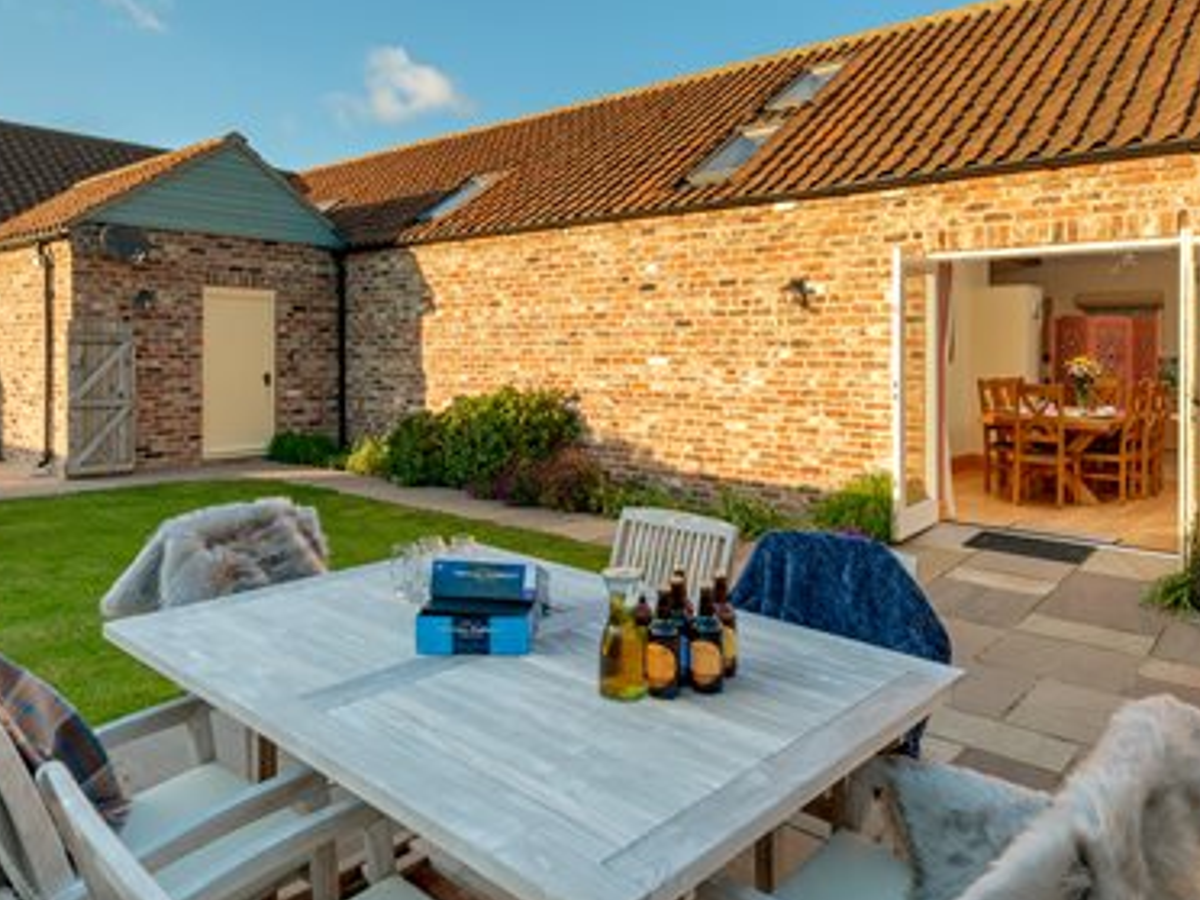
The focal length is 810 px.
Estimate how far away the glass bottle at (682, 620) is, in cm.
208.5
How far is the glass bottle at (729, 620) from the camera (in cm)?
211.7
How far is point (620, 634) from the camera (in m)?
2.021
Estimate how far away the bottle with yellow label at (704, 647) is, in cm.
202.1
